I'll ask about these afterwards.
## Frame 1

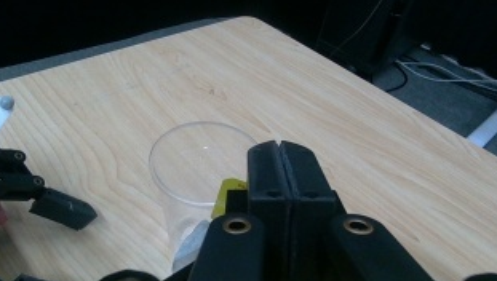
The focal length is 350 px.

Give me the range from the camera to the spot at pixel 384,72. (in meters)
1.768 m
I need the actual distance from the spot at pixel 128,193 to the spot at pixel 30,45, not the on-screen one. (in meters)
1.290 m
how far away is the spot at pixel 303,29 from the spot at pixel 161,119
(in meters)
1.365 m
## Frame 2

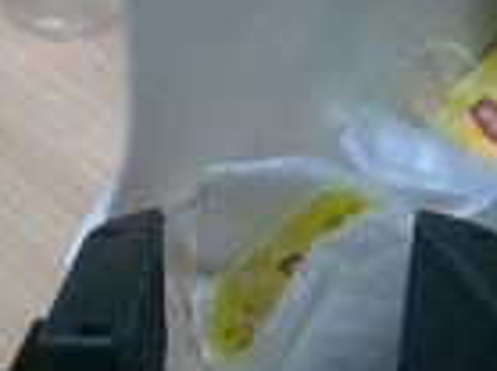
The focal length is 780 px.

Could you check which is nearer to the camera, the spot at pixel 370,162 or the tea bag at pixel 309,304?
The tea bag at pixel 309,304
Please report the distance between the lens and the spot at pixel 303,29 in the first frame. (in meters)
1.605 m
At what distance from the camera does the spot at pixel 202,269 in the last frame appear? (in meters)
0.147 m
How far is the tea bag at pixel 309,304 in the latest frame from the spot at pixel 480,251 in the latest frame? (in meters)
0.037 m
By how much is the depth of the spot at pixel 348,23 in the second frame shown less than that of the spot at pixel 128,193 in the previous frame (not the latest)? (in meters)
0.155 m
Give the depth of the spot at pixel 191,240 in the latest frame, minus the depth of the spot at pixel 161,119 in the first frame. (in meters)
-0.226 m
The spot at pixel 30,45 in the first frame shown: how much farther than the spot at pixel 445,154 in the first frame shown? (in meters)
0.895 m
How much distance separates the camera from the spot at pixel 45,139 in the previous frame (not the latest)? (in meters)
0.327 m
